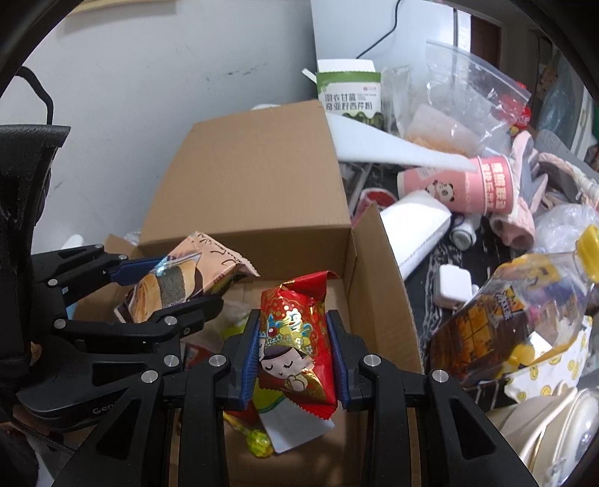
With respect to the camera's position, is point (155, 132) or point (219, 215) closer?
point (219, 215)

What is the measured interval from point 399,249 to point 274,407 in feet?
0.628

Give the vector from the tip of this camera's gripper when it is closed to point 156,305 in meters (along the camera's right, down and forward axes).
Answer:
(-0.094, -0.003, 0.003)

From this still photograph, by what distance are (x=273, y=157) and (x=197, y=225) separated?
118 mm

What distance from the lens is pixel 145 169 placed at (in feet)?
1.124

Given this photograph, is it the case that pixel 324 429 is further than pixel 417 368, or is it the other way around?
pixel 324 429

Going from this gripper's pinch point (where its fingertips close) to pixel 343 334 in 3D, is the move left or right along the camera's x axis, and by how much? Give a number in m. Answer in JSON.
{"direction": "right", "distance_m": 0.020}

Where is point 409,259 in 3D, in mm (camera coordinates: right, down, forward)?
(120, 3, 221)

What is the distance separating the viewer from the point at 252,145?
0.270m

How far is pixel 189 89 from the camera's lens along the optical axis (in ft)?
1.136

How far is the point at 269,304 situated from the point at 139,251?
20.6 cm

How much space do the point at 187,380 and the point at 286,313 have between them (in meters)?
0.048

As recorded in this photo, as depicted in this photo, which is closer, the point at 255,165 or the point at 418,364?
the point at 418,364

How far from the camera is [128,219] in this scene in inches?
13.48

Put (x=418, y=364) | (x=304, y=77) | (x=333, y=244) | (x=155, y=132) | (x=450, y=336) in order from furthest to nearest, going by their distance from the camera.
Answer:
(x=304, y=77) → (x=155, y=132) → (x=333, y=244) → (x=450, y=336) → (x=418, y=364)

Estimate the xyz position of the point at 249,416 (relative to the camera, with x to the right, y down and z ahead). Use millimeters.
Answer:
(-38, 137, 160)

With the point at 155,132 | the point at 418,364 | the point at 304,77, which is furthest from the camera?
the point at 304,77

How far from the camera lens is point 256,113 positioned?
1.031 ft

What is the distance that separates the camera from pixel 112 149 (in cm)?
26.2

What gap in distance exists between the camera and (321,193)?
22.0 cm

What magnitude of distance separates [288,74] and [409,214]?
682mm

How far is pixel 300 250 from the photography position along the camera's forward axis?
227 mm

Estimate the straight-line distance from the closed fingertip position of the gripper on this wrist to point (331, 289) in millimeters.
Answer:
136

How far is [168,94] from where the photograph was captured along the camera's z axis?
31.2 centimetres

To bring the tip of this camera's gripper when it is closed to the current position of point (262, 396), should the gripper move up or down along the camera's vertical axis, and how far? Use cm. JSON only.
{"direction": "down", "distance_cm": 7.7}

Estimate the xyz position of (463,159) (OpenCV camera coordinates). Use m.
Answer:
(0.219, -0.125, 0.221)

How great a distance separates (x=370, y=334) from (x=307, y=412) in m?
0.078
